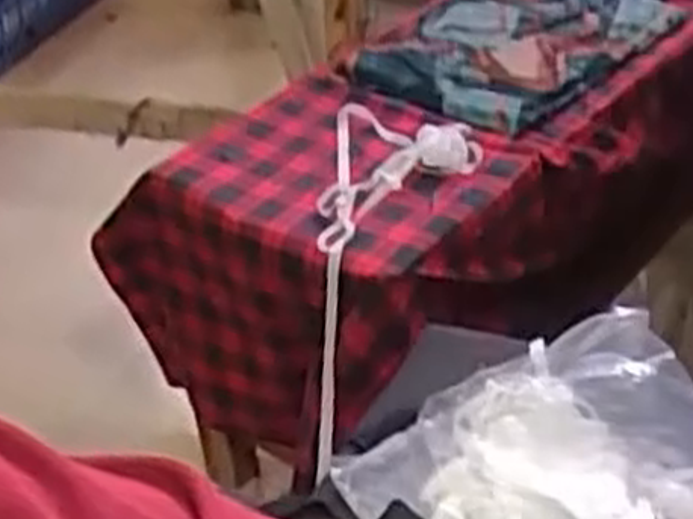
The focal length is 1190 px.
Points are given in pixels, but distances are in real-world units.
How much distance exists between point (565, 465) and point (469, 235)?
40.1cm

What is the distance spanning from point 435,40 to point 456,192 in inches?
12.07

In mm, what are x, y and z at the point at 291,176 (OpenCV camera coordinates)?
(-55, -84, 1204)

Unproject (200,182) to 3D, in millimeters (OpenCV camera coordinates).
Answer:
(-146, -78, 1211)

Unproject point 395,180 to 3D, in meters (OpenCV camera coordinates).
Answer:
(0.049, -0.079, 1.197)

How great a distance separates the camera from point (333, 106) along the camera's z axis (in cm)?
134.7

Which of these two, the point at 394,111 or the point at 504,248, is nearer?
the point at 504,248

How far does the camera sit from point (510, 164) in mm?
1163

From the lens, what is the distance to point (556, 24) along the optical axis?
4.567ft

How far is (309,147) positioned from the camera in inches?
49.10

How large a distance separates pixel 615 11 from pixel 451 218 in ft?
1.646

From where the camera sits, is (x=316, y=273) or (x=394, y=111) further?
(x=394, y=111)

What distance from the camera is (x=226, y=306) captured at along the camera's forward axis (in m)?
1.257

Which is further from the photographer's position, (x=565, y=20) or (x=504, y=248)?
(x=565, y=20)

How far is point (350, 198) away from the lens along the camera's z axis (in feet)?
3.769

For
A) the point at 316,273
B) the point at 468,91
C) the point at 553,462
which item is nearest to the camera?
the point at 553,462

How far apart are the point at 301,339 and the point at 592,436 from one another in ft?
1.548

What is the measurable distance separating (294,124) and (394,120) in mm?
107

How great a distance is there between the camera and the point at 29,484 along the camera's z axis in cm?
29.3

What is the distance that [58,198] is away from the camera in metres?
1.792

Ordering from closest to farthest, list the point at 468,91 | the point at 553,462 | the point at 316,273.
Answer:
the point at 553,462 < the point at 316,273 < the point at 468,91

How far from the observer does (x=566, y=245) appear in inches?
54.54

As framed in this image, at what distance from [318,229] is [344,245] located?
47 mm
